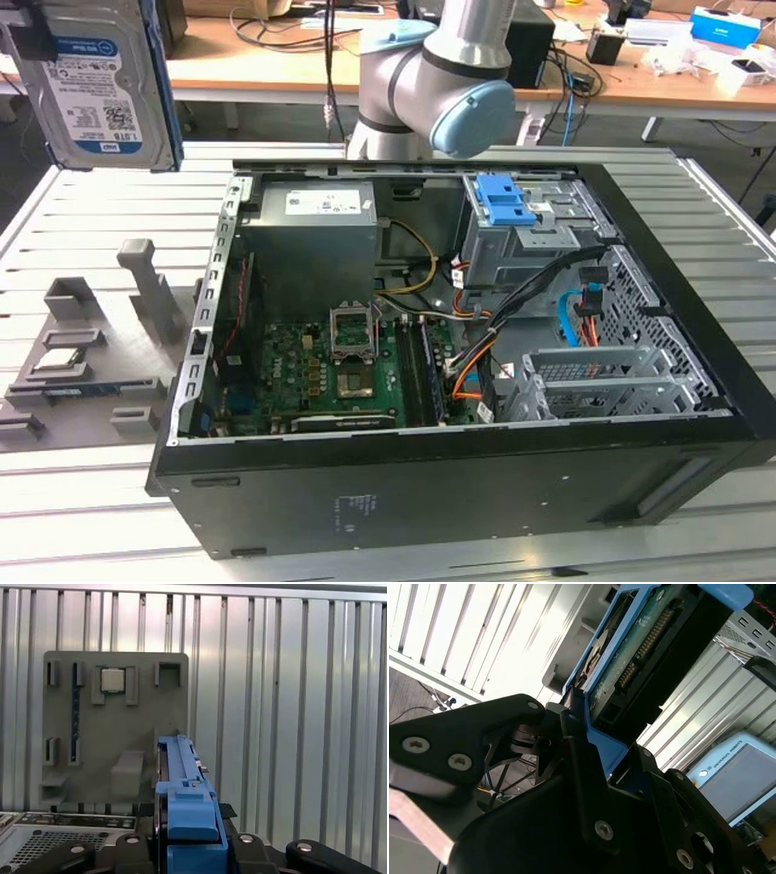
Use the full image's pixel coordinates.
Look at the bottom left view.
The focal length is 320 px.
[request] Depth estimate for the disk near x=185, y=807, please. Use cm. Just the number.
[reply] 12
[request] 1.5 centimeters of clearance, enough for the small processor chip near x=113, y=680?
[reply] no
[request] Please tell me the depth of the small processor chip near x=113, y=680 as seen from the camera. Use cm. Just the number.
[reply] 45
